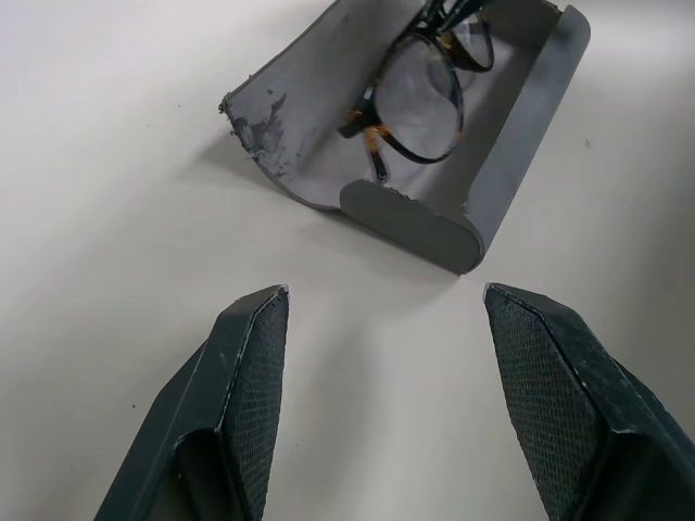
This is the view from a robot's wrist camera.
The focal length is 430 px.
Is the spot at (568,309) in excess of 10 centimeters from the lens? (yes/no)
No

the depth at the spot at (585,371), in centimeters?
6.5 centimeters

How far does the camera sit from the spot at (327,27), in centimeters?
19.1 centimeters

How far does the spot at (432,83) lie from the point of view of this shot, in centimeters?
18.5 centimeters

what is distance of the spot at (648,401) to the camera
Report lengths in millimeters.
61 millimeters

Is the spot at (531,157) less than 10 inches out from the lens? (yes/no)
Yes

